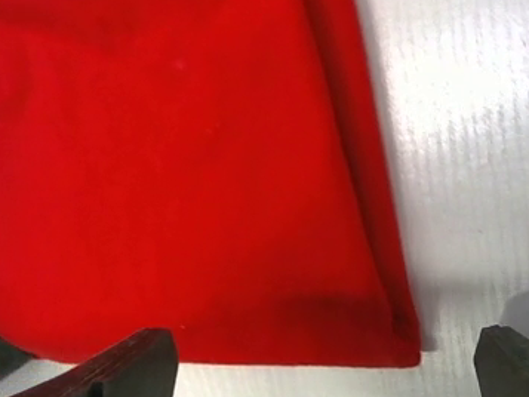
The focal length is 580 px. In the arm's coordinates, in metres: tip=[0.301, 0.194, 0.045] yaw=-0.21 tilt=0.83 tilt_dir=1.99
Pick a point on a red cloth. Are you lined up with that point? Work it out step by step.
Red cloth: pixel (126, 92)
Going straight down, the gripper lands at: (373, 317)
Gap right in the image ≈ -0.092 m
Gap up in the image ≈ 0.066 m
Image right, in the arm's axes = (cos(yaw), sin(yaw)) = (cos(-0.21), sin(-0.21)) = (0.978, -0.208)
Image up, in the arm's axes = (-sin(yaw), cos(yaw)) = (0.208, 0.978)
Move = gap right × image right + gap up × image up = -0.092 × (0.978, -0.208) + 0.066 × (0.208, 0.978) = (-0.076, 0.084) m
Target = tip + move = (0.301, 0.194) + (-0.076, 0.084) = (0.225, 0.278) m
Length of the move = √((-0.076)² + 0.084²) = 0.113 m
Lined up (within 0.02 m)? 0.113 ≥ 0.02, so no
